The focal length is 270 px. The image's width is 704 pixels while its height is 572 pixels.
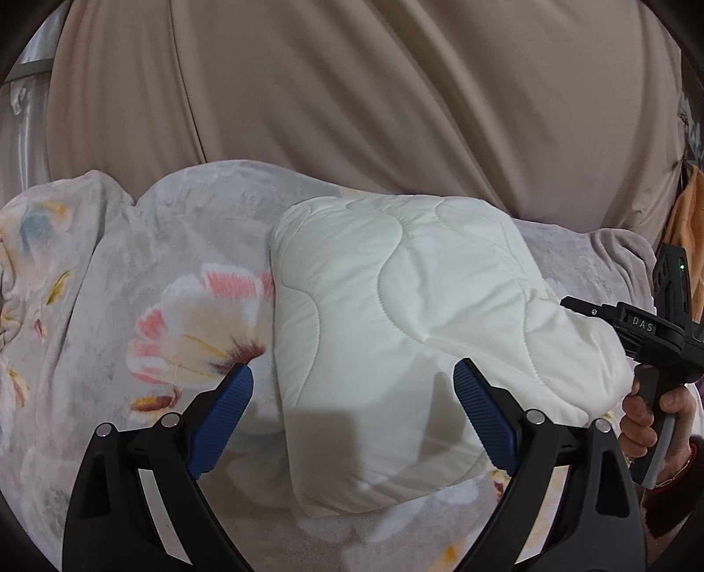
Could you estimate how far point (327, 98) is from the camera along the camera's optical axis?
0.31 metres

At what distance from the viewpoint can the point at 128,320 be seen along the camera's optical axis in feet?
0.73

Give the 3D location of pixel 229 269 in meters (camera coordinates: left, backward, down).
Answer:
(0.142, -0.294, -0.021)

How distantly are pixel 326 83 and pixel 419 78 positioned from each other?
13.0 cm

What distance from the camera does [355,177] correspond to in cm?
41.3

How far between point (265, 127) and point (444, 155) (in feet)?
0.95

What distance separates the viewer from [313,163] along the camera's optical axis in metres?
0.39

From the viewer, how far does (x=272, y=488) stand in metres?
0.15

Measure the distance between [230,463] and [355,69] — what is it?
45.3 cm

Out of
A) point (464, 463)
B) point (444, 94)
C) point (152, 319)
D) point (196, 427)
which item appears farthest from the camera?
point (444, 94)

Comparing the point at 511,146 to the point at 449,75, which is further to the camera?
the point at 511,146

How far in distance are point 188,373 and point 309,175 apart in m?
0.34

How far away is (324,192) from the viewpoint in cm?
41.0

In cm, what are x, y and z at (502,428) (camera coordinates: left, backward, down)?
(-4.7, -6.6, 4.4)

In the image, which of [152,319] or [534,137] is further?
[534,137]

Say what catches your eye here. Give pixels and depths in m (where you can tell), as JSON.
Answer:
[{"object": "folded cream quilted garment", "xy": [396, 317]}, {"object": "beige curtain", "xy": [352, 88], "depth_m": 0.296}, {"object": "grey floral blanket", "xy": [154, 246], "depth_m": 0.292}, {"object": "orange cloth", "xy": [686, 211]}]

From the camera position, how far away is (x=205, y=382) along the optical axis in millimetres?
205

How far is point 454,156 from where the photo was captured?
38.9 centimetres
